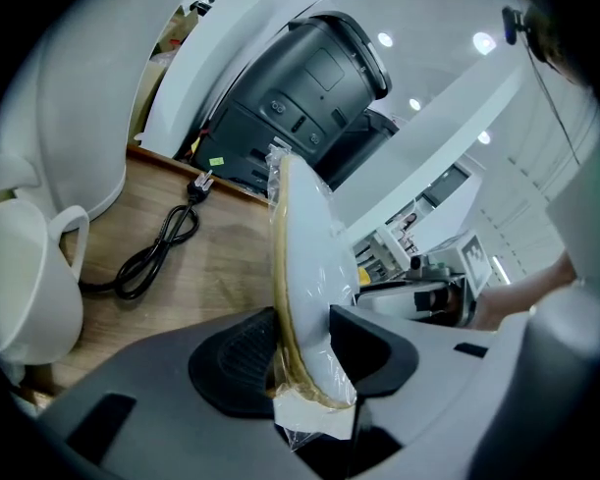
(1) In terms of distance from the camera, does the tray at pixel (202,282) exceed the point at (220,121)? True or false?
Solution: False.
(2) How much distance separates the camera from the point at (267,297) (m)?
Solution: 0.183m or so.
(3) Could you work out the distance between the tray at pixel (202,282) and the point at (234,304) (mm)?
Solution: That's roughly 42mm.
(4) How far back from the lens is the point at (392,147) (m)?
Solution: Looks like 0.577m.
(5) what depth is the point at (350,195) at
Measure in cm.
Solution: It's about 70.4cm away.
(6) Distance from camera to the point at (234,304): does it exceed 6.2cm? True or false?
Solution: True.
